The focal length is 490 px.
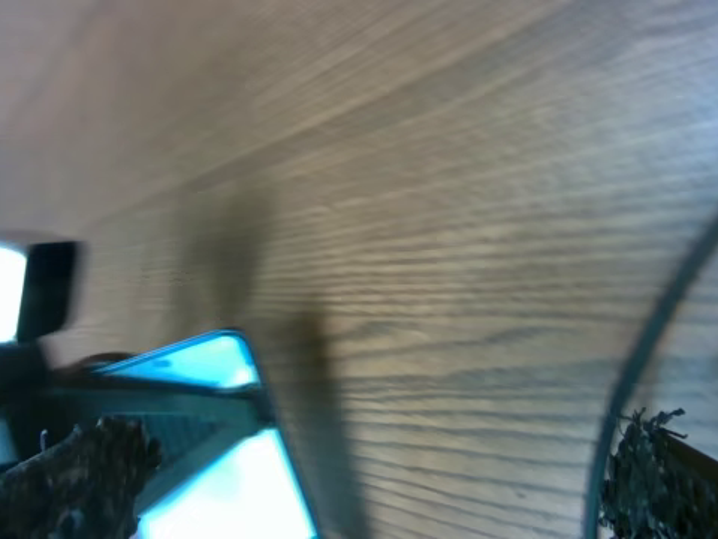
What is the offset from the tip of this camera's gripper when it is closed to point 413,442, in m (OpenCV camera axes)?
(0.019, 0.042, 0.118)

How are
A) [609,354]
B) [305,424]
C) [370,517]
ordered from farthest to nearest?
[305,424], [370,517], [609,354]

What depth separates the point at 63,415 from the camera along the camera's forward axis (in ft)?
0.634

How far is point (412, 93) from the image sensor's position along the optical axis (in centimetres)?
18.7

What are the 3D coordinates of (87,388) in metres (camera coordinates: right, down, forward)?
(-0.107, 0.047, 0.196)

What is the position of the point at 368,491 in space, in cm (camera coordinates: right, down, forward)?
(0.5, 11.0, 24.0)

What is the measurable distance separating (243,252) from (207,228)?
4.3cm

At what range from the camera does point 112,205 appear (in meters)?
0.433

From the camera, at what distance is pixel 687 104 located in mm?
124

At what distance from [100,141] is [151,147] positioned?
106 millimetres

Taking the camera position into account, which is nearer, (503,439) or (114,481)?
(114,481)

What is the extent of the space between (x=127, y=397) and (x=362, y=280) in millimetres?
107

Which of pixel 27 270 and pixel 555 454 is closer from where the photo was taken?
pixel 555 454

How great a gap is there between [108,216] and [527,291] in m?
0.403

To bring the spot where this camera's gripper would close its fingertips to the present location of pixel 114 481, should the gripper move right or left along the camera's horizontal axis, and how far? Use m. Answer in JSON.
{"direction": "left", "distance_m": 0.047}

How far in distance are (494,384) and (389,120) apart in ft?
0.367

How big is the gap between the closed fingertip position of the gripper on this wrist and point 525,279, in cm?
9.2

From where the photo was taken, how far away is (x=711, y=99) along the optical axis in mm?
120

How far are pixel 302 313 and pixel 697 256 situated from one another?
181 mm

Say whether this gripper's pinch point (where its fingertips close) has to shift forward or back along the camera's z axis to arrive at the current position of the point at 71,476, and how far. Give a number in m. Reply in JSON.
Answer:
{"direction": "back", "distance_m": 0.020}

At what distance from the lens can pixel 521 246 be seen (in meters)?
0.164

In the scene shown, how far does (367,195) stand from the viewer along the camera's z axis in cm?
21.2

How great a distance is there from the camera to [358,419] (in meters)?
0.238

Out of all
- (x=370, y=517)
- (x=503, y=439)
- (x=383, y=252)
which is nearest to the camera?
(x=503, y=439)

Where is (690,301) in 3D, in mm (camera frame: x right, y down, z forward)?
(92, 9, 129)

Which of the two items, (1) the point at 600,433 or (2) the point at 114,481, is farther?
(1) the point at 600,433

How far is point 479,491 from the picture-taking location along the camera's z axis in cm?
19.1
